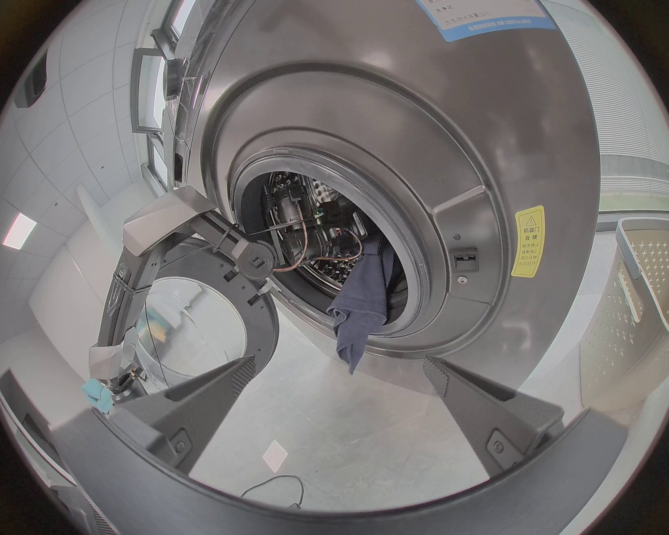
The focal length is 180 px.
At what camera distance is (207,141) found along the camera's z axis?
172 millimetres

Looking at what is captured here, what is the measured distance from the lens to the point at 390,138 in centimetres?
9.4

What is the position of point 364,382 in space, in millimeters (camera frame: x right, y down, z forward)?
(95, 375, 525)

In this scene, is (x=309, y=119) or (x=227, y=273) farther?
(x=227, y=273)

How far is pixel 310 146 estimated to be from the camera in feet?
0.419

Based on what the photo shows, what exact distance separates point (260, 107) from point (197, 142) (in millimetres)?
142

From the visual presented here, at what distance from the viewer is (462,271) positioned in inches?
5.10

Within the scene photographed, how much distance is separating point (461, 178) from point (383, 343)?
0.288 m

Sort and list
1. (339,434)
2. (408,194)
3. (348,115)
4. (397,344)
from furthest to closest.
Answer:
(339,434) → (397,344) → (408,194) → (348,115)

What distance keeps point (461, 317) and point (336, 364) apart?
579 mm

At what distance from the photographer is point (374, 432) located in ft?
1.254

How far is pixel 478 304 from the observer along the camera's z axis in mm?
138

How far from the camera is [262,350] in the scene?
0.425 metres

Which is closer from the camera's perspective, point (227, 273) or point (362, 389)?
point (227, 273)

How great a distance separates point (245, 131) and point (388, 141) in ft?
0.473

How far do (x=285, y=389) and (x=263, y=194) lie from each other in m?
0.720

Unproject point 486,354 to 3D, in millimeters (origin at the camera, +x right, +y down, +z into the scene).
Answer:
(185, 107, 167)

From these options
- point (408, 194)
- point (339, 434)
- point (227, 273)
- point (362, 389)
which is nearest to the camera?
point (408, 194)

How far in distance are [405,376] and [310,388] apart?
400mm

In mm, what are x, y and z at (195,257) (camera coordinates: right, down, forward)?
(-284, -21, 313)

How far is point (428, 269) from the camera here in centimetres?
14.5

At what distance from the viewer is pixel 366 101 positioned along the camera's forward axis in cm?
8.2

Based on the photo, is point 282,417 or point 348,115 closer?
point 348,115
